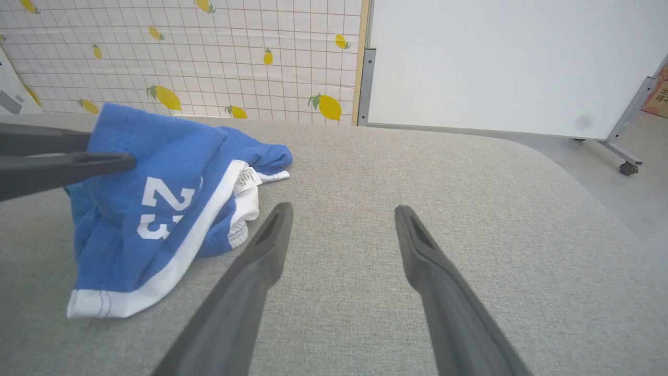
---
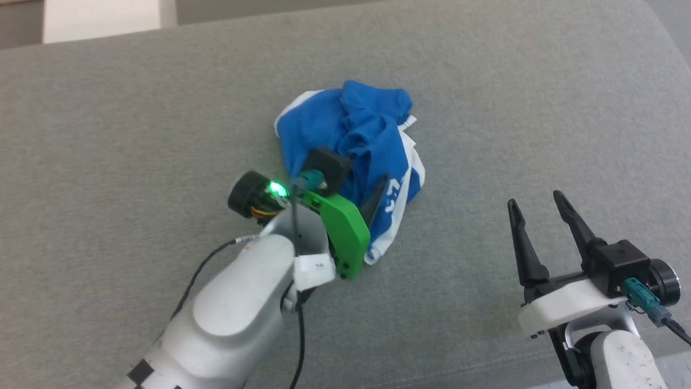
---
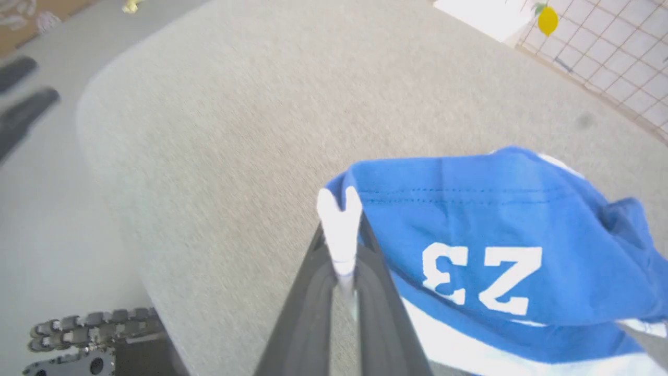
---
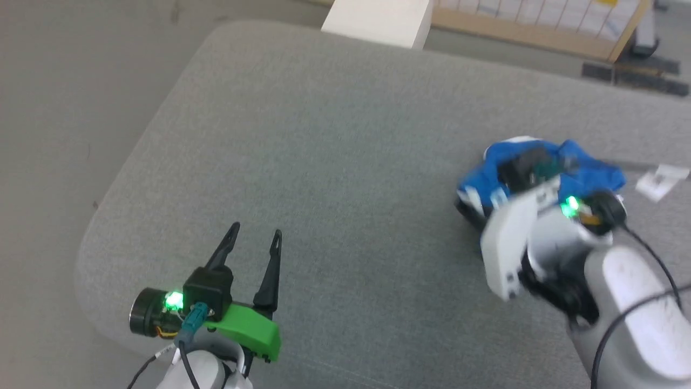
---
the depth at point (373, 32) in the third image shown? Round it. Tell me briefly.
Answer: Close to 13 inches.
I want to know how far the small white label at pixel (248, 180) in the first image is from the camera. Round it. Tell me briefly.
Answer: Close to 9 inches.
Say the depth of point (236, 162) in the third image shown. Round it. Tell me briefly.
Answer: 10 inches.
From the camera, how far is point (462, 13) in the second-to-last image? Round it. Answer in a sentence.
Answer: The camera is 27 inches from point (462, 13) in the second-to-last image.
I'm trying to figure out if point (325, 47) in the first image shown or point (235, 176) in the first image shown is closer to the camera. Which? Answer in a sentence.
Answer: Point (235, 176) in the first image shown is closest.
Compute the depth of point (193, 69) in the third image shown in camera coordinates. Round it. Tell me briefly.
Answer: Close to 13 inches.
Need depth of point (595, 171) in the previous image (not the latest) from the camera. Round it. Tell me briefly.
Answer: Estimated at 9 inches.
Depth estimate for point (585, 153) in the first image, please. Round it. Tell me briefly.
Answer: 44 inches from the camera.
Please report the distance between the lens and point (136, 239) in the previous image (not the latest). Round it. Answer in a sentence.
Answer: It's about 10 inches away.
